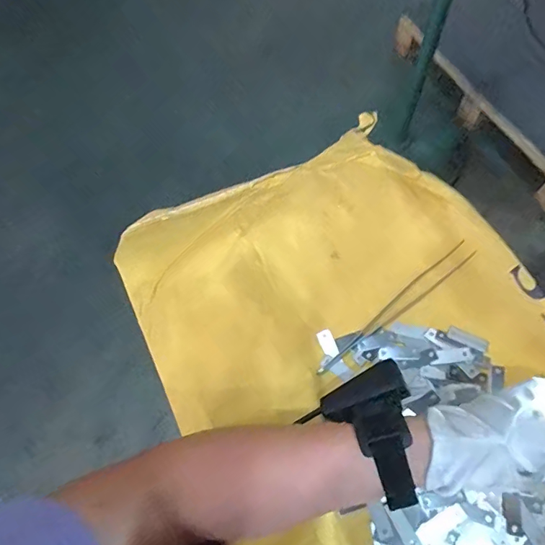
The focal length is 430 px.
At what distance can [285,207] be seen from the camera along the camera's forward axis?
1.429ft

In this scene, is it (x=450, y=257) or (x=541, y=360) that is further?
(x=450, y=257)

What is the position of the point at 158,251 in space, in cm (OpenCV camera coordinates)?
(-11.8, -2.2, 44.6)

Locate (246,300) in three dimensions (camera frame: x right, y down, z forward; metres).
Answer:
(-0.024, 0.027, 0.410)

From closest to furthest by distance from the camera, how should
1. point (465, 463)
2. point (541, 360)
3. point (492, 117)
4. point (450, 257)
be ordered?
point (465, 463), point (541, 360), point (450, 257), point (492, 117)

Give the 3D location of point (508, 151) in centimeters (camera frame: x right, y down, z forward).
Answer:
(65.4, -33.5, 119.8)

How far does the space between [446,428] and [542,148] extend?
114.5 centimetres

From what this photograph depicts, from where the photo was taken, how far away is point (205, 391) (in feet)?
1.27

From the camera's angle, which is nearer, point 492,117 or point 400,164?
point 400,164

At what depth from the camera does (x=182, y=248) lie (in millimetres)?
438

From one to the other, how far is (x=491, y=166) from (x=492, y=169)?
0.01 metres

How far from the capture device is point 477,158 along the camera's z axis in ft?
4.08

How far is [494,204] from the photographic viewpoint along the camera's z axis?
4.067 feet

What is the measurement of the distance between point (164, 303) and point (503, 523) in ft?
1.11

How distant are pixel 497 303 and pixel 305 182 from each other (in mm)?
218

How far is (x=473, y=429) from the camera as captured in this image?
280 millimetres

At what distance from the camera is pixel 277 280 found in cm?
41.3

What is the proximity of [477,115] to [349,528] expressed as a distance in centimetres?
120.5

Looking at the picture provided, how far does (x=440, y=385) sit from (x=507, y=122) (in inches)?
42.21

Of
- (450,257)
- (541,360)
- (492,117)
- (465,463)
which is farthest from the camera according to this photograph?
(492,117)

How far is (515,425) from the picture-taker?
0.908 feet

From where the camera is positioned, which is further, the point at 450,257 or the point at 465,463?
the point at 450,257

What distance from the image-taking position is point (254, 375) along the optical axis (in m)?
0.39
